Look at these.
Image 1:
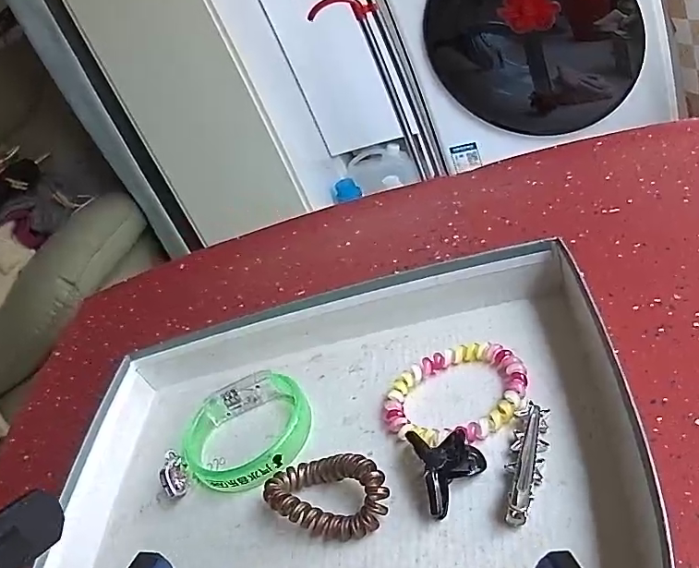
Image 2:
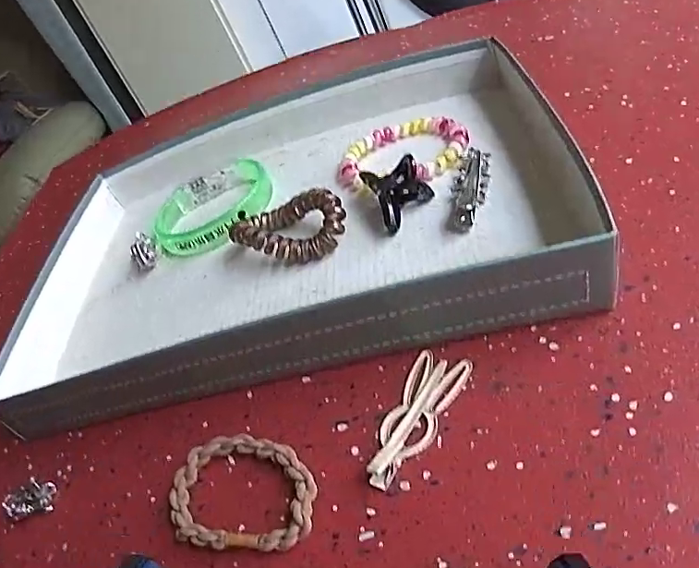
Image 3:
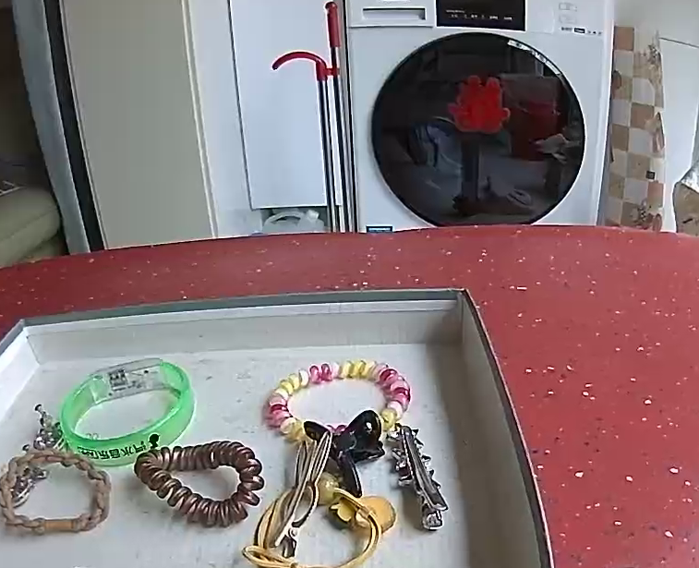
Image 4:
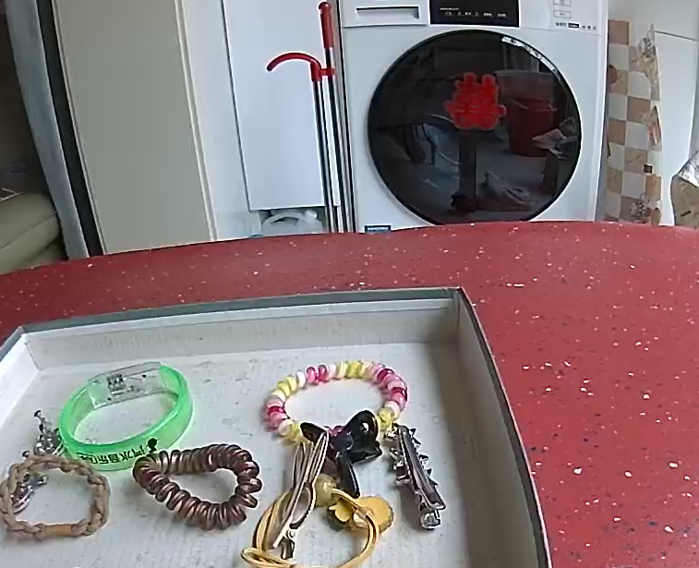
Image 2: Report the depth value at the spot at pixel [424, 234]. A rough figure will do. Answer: Around 26 centimetres
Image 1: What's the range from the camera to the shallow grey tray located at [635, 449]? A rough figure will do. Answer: Around 19 centimetres
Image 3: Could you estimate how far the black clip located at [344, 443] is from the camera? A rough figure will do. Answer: Around 24 centimetres
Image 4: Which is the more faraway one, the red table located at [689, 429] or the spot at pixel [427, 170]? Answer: The spot at pixel [427, 170]
